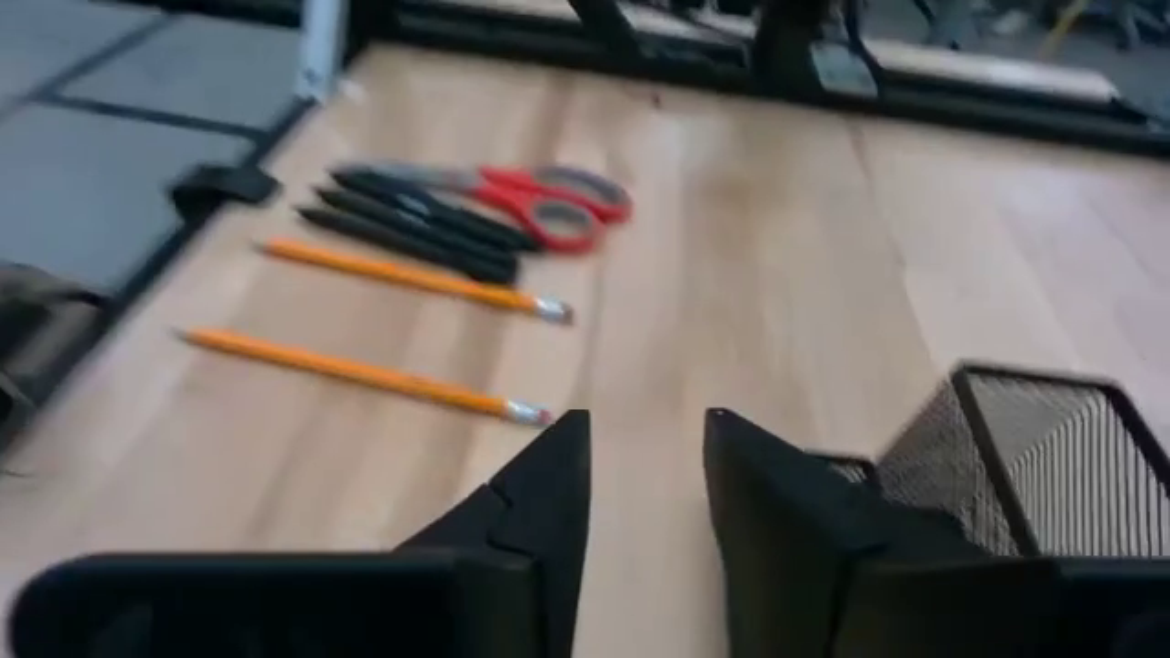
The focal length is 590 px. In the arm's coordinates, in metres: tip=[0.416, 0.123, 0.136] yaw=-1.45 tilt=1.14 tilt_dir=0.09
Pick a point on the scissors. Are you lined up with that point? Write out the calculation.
Scissors: pixel (562, 201)
Spot straight below the gripper: (590, 656)
Gap right in the image ≈ -0.019 m
Gap up in the image ≈ 0.247 m
Image right, in the arm's axes = (cos(yaw), sin(yaw)) = (cos(-1.45), sin(-1.45)) = (0.121, -0.993)
Image up, in the arm's axes = (-sin(yaw), cos(yaw)) = (0.993, 0.121)
Move = gap right × image right + gap up × image up = -0.019 × (0.121, -0.993) + 0.247 × (0.993, 0.121) = (0.243, 0.049) m
Target = tip + move = (0.416, 0.123) + (0.243, 0.049) = (0.659, 0.172) m
Distance to move = √(0.243² + 0.049²) = 0.248 m
Lined up (within 0.02 m)? 0.248 ≥ 0.02, so no
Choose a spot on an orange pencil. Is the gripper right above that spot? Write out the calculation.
Orange pencil: pixel (498, 295)
Spot straight below the gripper: (590, 656)
Gap right in the image ≈ -0.050 m
Gap up in the image ≈ 0.168 m
Image right, in the arm's axes = (cos(yaw), sin(yaw)) = (cos(-1.45), sin(-1.45)) = (0.121, -0.993)
Image up, in the arm's axes = (-sin(yaw), cos(yaw)) = (0.993, 0.121)
Move = gap right × image right + gap up × image up = -0.050 × (0.121, -0.993) + 0.168 × (0.993, 0.121) = (0.161, 0.070) m
Target = tip + move = (0.416, 0.123) + (0.161, 0.070) = (0.577, 0.193) m
Distance to move = √(0.161² + 0.070²) = 0.176 m
Lined up (within 0.02 m)? 0.176 ≥ 0.02, so no
